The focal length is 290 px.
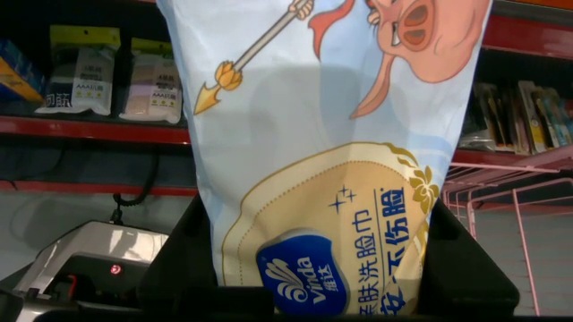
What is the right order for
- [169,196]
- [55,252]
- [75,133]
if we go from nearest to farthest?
1. [75,133]
2. [55,252]
3. [169,196]

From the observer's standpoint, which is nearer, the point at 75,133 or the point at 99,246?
the point at 75,133

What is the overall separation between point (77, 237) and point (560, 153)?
3.816 ft

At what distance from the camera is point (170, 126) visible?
0.67m

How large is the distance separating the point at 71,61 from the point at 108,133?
189mm

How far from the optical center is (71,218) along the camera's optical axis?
1.01 metres

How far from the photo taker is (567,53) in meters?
0.41

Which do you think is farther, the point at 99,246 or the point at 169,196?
the point at 169,196

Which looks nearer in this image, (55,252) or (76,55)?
(76,55)

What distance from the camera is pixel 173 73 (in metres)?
0.70

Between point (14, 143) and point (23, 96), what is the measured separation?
19.72 inches

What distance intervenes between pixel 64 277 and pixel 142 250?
0.697ft

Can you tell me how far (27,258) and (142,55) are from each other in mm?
819

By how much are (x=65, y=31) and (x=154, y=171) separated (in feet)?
1.60

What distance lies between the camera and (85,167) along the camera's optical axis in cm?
99.3

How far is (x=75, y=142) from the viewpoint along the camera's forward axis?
1.00 metres

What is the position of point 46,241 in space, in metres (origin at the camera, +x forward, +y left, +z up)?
(0.984, 0.815, -0.268)

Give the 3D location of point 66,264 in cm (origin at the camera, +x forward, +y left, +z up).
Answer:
(82.3, 62.2, -29.0)

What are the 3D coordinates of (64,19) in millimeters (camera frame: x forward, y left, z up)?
(683, 525, 343)

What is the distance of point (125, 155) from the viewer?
1.02 meters

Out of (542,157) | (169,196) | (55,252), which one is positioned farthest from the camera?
(169,196)

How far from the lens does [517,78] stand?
885 millimetres

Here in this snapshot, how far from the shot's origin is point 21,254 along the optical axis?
969mm
